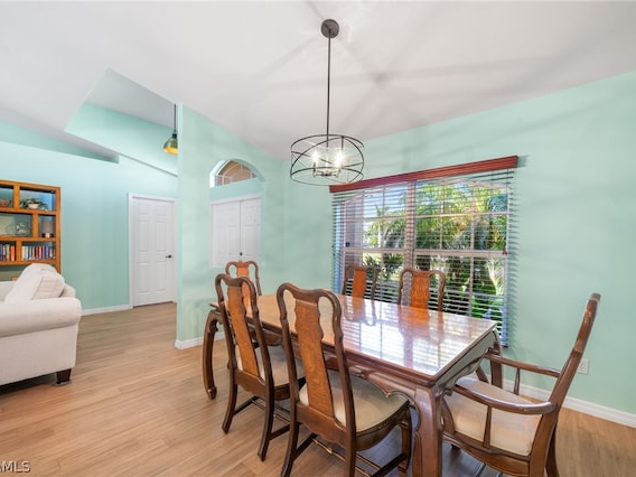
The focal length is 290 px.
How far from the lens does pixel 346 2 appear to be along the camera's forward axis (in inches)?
74.1

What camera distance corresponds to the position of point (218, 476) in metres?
1.53

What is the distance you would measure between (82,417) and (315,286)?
2616 mm

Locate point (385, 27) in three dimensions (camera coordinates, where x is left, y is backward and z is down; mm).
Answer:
(-464, -2018, -1464)

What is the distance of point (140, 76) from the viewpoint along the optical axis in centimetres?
290

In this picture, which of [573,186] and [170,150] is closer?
[573,186]

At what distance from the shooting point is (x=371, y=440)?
1.36 metres

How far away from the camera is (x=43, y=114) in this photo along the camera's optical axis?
372 cm

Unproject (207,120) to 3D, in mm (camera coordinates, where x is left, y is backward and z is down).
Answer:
(1356, -3472, -1440)

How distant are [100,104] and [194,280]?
3.38 metres

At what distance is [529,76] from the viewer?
7.43 feet

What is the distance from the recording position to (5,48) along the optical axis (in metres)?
2.68

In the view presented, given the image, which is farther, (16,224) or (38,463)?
(16,224)

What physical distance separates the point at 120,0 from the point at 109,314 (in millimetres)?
4396

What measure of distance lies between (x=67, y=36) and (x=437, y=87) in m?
3.29

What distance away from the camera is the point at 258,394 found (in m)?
1.74

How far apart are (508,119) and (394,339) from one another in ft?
7.36

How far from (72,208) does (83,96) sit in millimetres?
1932

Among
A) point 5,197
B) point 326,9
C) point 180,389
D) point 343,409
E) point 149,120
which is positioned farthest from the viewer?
point 149,120

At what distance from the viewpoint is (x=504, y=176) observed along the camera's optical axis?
101 inches

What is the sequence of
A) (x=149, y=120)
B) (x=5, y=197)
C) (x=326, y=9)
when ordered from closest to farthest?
(x=326, y=9), (x=5, y=197), (x=149, y=120)

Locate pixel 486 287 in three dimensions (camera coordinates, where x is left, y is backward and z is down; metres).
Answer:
(-1.52, -2.66, 0.44)

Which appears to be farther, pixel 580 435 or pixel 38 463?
pixel 580 435
